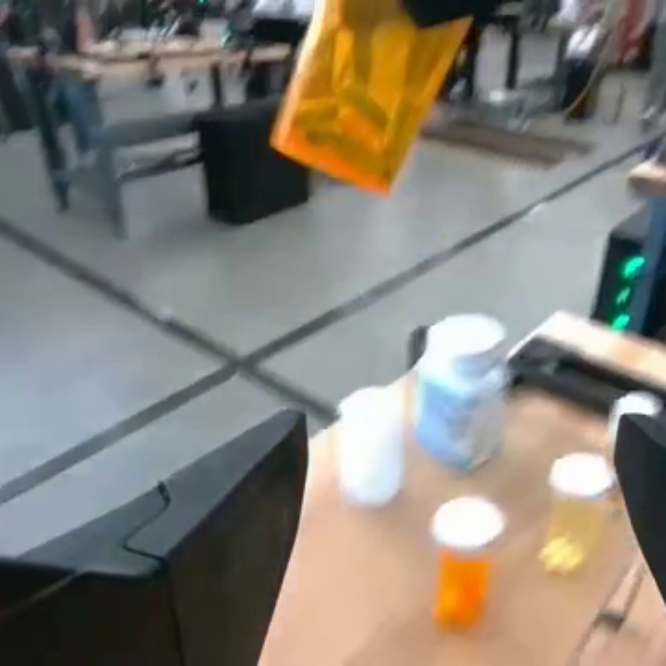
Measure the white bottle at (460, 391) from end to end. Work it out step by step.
True span ~ 9.1 cm
Edges: (457, 467), (464, 315)
Span in the image = sqrt((464 - 457)**2 + (467 - 315)**2) = 152 px
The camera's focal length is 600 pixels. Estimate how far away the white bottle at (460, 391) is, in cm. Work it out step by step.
Distance from the camera = focal length * true span / span in the image = 600 * 9.1 / 152 = 35.9 cm
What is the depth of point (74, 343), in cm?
231.2
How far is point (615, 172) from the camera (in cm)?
456.3
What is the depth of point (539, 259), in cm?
316.2
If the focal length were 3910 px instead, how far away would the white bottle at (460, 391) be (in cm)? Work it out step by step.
Distance from the camera = focal length * true span / span in the image = 3910 * 9.1 / 152 = 234.1 cm
